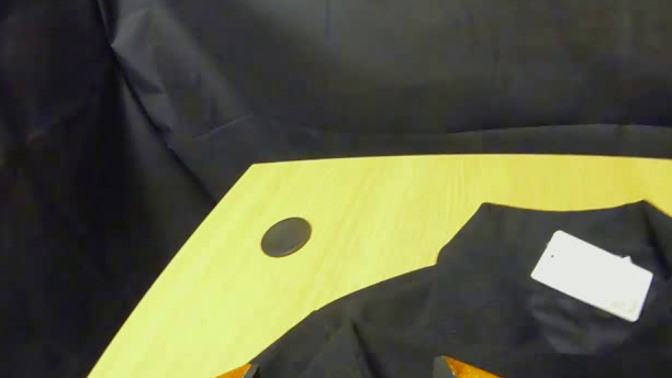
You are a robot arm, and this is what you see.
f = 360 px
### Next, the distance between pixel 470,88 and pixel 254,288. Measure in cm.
I'd say 36.6 cm.

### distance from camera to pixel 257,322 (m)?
It's about 0.246 m away.

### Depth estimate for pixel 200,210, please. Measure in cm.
The depth is 75.0 cm.

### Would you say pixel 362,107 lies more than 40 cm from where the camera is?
yes

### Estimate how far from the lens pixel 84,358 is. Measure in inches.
18.3 in from the camera.

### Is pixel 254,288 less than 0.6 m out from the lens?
yes

